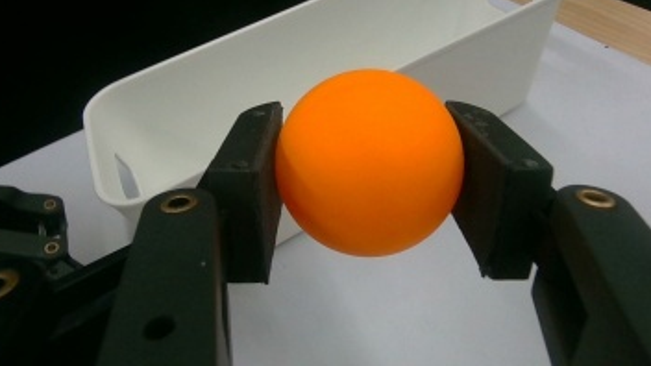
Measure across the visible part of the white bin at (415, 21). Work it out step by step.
Real span ≈ 26.7 cm
Edges: (87, 139), (558, 4)
Span in pixels = √((558 - 87)² + (139 - 4)²) = 490 px
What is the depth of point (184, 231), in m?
0.065
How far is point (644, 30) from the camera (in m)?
0.371
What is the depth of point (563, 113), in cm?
29.0
